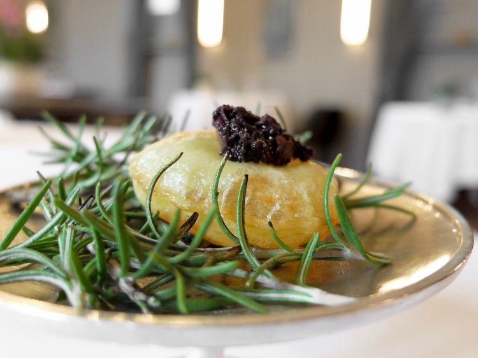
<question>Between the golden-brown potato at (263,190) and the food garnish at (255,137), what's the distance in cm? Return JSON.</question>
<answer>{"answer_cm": 1.7}</answer>
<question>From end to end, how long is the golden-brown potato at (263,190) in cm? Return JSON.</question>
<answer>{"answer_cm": 5.1}</answer>
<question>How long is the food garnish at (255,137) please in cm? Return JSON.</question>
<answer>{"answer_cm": 2.6}</answer>
